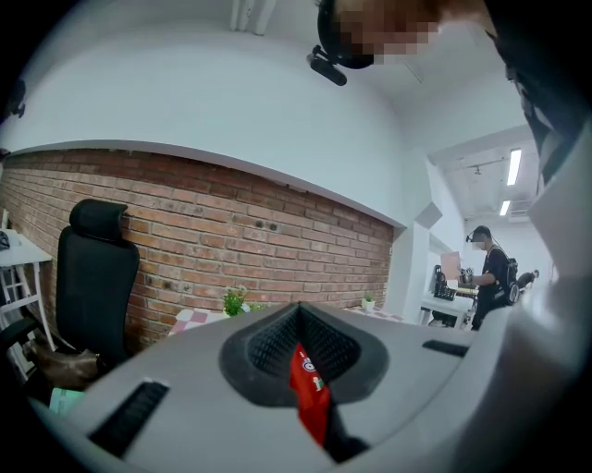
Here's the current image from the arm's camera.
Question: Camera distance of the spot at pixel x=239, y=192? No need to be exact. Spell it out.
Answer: sixty-two centimetres

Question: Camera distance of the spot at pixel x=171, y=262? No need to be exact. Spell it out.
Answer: forty-nine centimetres

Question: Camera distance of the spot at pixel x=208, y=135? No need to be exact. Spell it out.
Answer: forty-four centimetres

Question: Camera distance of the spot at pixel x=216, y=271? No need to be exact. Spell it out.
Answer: fifty-eight centimetres

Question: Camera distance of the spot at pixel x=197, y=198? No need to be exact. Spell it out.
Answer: fifty-four centimetres

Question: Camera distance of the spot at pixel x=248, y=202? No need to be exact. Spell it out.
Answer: sixty-four centimetres

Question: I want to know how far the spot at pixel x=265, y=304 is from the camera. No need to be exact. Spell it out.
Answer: sixty-six centimetres

